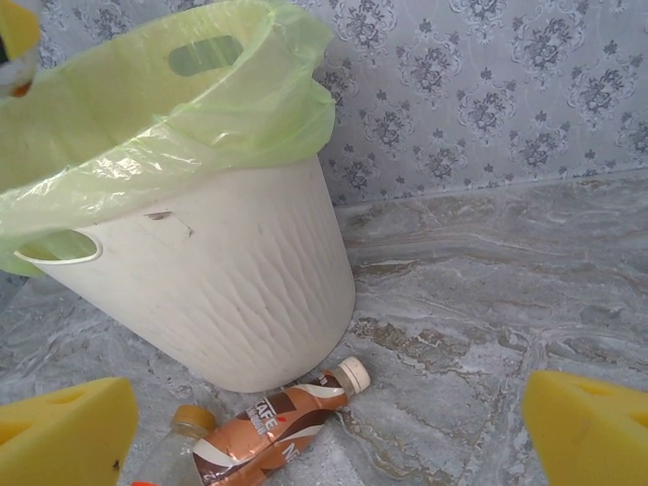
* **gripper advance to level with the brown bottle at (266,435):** 6.2 inches
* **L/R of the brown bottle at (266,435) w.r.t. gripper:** left
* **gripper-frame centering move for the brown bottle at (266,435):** left 1.9 inches, down 8.3 inches
